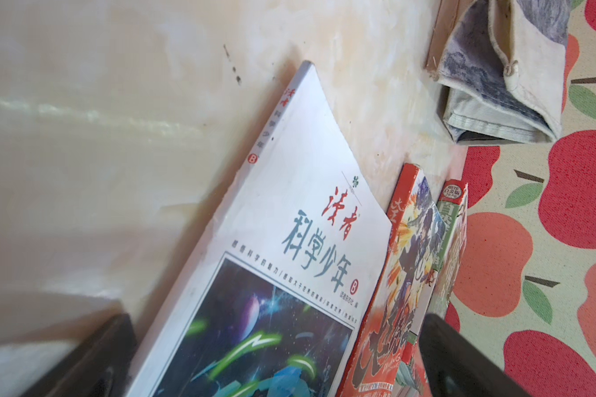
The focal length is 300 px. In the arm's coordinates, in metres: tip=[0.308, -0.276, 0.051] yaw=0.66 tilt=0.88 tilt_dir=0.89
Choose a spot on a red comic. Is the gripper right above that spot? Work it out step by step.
Red comic: at (400, 288)
Going straight down, the gripper lands at: (218, 285)
Gap right in the picture ≈ 0.209 m
Gap up in the picture ≈ -0.124 m
Picture right, in the arm's axes = (cos(yaw), sin(yaw)) = (cos(0.66), sin(0.66)) = (0.790, 0.613)
Picture up, in the arm's axes = (-sin(yaw), cos(yaw)) = (-0.613, 0.790)
Move = gap right · picture right + gap up · picture up = 0.209 · (0.790, 0.613) + (-0.124) · (-0.613, 0.790) = (0.241, 0.030) m
Goal = tip + move = (0.308, -0.276) + (0.241, 0.030) = (0.549, -0.246) m
Length of the move = √(0.241² + 0.030²) = 0.243 m
Lined up (within 0.02 m)? 0.243 ≥ 0.02, so no
